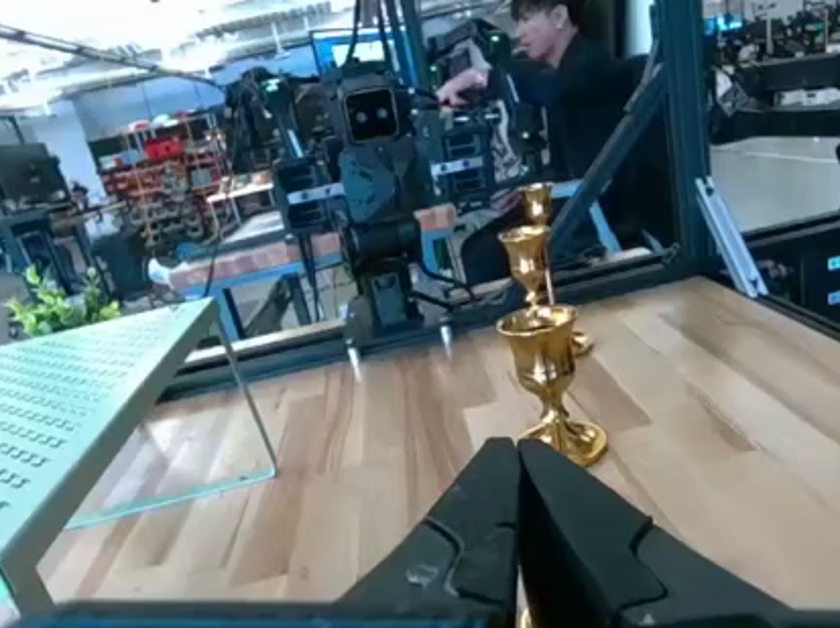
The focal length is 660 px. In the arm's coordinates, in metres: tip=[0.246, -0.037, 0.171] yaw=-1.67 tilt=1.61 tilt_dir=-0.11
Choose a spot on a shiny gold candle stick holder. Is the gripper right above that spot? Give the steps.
Shiny gold candle stick holder: at (531, 328)
Going straight down, the gripper lands: below the picture
Error right in the picture ~ 0.017 m
Error up in the picture ~ 0.165 m
Picture right, in the arm's axes = (cos(yaw), sin(yaw)) = (cos(-1.67), sin(-1.67)) = (-0.099, -0.995)
Picture up, in the arm's axes = (-sin(yaw), cos(yaw)) = (0.995, -0.099)
Move = error right * picture right + error up * picture up = 0.017 * (-0.099, -0.995) + 0.165 * (0.995, -0.099) = (0.162, -0.033) m
Target = tip + move = (0.246, -0.037) + (0.162, -0.033) = (0.408, -0.070) m
Length of the move = sqrt(0.162**2 + (-0.033)**2) = 0.165 m
Lined up (within 0.02 m)? 0.165 >= 0.02, so no
